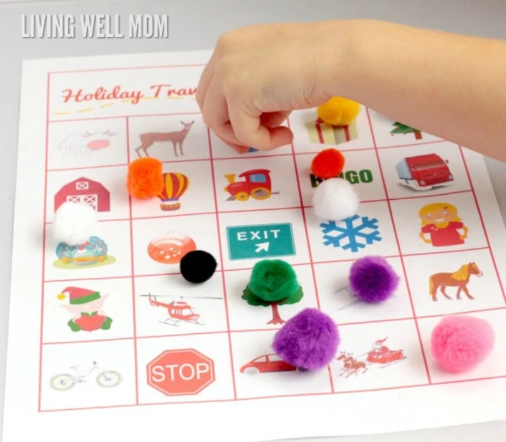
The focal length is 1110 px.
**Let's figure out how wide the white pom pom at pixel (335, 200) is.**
2.1 centimetres or so.

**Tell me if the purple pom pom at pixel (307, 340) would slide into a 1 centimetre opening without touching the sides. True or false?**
False

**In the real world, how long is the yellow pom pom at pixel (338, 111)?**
About 2.0 centimetres.

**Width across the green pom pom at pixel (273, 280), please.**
roughly 2.0 centimetres

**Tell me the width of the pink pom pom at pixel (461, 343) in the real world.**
I'd put it at 2.7 centimetres.

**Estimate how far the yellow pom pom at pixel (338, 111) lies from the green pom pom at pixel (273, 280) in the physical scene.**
Estimated: 10.5 centimetres.

